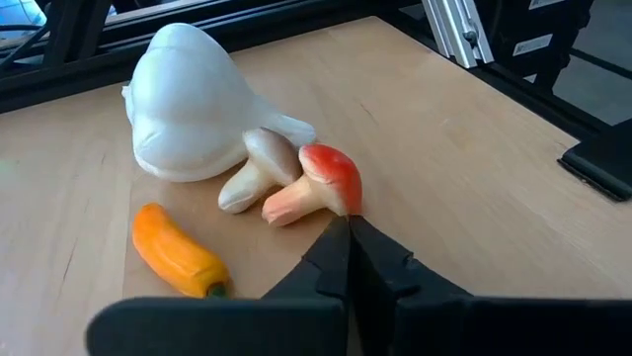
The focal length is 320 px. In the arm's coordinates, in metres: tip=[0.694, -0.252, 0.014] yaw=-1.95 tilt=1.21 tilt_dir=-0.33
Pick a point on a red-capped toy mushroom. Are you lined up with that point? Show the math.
Red-capped toy mushroom: pixel (315, 188)
Going straight down, the gripper lands at: (348, 237)
Error right in the picture: about -0.008 m
Error up in the picture: about 0.007 m
Picture right, in the arm's axes = (cos(yaw), sin(yaw)) = (cos(-1.95), sin(-1.95)) = (-0.370, -0.929)
Picture up, in the arm's axes = (-sin(yaw), cos(yaw)) = (0.929, -0.370)
Move = error right * picture right + error up * picture up = -0.008 * (-0.370, -0.929) + 0.007 * (0.929, -0.370) = (0.009, 0.005) m
Goal = tip + move = (0.694, -0.252) + (0.009, 0.005) = (0.703, -0.247) m
Length of the move = sqrt(0.009^2 + 0.005^2) = 0.010 m
Lined up (within 0.02 m)? 0.010 < 0.02, so yes
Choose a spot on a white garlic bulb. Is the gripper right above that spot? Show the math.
White garlic bulb: pixel (188, 117)
Going straight down, the gripper lands at: (348, 237)
Error right in the picture: about -0.052 m
Error up in the picture: about 0.030 m
Picture right, in the arm's axes = (cos(yaw), sin(yaw)) = (cos(-1.95), sin(-1.95)) = (-0.370, -0.929)
Picture up, in the arm's axes = (-sin(yaw), cos(yaw)) = (0.929, -0.370)
Move = error right * picture right + error up * picture up = -0.052 * (-0.370, -0.929) + 0.030 * (0.929, -0.370) = (0.047, 0.037) m
Goal = tip + move = (0.694, -0.252) + (0.047, 0.037) = (0.741, -0.215) m
Length of the move = sqrt(0.047^2 + 0.037^2) = 0.060 m
Lined up (within 0.02 m)? 0.060 >= 0.02, so no
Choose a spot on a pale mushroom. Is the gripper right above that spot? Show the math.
Pale mushroom: pixel (255, 170)
Going straight down, the gripper lands at: (348, 237)
Error right in the picture: about -0.030 m
Error up in the picture: about 0.019 m
Picture right, in the arm's axes = (cos(yaw), sin(yaw)) = (cos(-1.95), sin(-1.95)) = (-0.370, -0.929)
Picture up, in the arm's axes = (-sin(yaw), cos(yaw)) = (0.929, -0.370)
Move = error right * picture right + error up * picture up = -0.030 * (-0.370, -0.929) + 0.019 * (0.929, -0.370) = (0.029, 0.021) m
Goal = tip + move = (0.694, -0.252) + (0.029, 0.021) = (0.723, -0.231) m
Length of the move = sqrt(0.029^2 + 0.021^2) = 0.036 m
Lined up (within 0.02 m)? 0.036 >= 0.02, so no
